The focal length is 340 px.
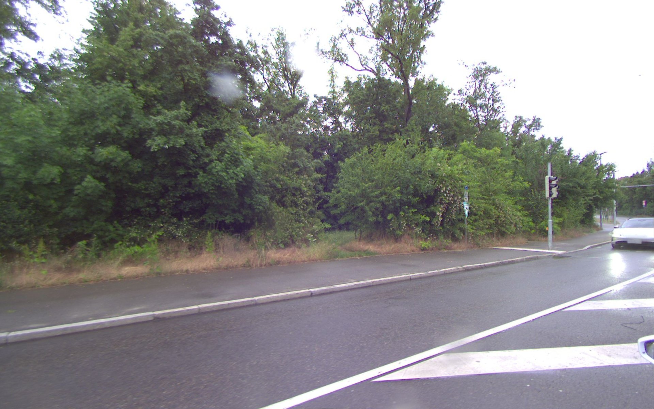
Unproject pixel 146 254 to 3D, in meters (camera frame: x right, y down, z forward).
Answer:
(-4.93, 1.23, 9.03)

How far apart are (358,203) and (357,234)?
1.45 metres

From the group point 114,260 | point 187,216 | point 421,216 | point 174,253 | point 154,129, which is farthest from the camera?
point 421,216

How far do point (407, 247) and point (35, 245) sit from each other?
12.5 meters

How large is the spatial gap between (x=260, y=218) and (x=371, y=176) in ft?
16.3

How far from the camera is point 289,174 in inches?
529

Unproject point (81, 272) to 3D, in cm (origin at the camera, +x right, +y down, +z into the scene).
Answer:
(-624, 158, 843)

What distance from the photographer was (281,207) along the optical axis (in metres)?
13.2

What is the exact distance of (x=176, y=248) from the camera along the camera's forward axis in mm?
10948

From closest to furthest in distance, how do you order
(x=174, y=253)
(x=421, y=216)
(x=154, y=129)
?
(x=154, y=129)
(x=174, y=253)
(x=421, y=216)

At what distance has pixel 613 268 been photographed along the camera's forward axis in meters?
9.16

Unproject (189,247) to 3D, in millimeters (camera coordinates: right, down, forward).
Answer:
(-4757, 1329, 11366)

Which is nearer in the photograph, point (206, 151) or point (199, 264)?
point (199, 264)

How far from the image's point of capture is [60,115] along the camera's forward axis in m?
9.25

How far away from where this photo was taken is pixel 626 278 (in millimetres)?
7767

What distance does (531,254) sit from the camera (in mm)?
12321

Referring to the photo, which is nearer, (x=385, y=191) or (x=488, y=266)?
(x=488, y=266)

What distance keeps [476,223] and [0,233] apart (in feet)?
58.6

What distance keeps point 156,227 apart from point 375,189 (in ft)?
26.3

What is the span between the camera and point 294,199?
520 inches

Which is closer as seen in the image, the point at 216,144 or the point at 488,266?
the point at 488,266

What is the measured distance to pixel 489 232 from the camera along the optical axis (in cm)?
1820

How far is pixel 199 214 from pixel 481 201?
13323 mm
